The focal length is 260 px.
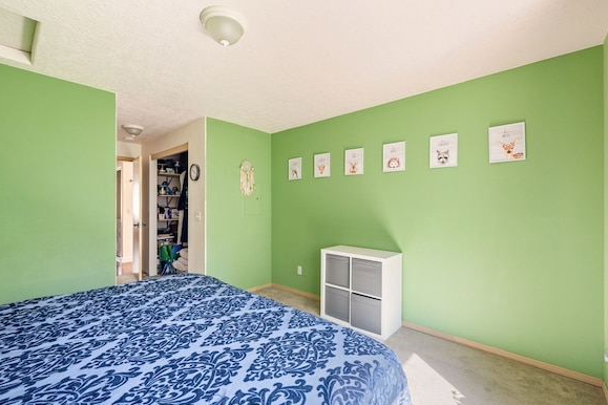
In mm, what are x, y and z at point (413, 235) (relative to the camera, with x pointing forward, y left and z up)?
(2670, -1120, -340)

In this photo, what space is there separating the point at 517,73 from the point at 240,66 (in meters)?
2.22

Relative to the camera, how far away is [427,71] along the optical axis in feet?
7.19

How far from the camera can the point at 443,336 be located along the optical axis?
96.3 inches

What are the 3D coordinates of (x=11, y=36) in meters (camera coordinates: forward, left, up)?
(1.92, 2.09, 1.19)

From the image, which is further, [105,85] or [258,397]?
[105,85]

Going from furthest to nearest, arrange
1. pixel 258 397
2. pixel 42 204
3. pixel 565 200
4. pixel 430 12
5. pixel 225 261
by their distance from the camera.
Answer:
pixel 225 261, pixel 42 204, pixel 565 200, pixel 430 12, pixel 258 397

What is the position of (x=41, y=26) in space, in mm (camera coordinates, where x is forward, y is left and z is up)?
(1691, 1650, 1106)

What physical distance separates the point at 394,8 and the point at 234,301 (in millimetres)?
1982

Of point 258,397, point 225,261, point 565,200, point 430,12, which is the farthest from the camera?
point 225,261

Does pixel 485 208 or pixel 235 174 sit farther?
pixel 235 174

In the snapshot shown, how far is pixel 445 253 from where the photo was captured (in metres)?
2.46

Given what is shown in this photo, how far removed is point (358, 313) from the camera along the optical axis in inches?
104

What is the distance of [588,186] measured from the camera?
72.3 inches

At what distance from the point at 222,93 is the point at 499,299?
313 centimetres

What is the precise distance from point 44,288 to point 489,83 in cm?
415

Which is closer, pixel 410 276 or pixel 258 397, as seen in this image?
pixel 258 397

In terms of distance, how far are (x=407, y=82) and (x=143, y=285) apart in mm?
2761

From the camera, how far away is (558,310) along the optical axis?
1.94 m

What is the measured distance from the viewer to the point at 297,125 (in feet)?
12.0

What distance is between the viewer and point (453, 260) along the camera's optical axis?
2413 mm

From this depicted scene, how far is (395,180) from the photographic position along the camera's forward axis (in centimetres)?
280

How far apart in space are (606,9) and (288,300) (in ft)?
11.9
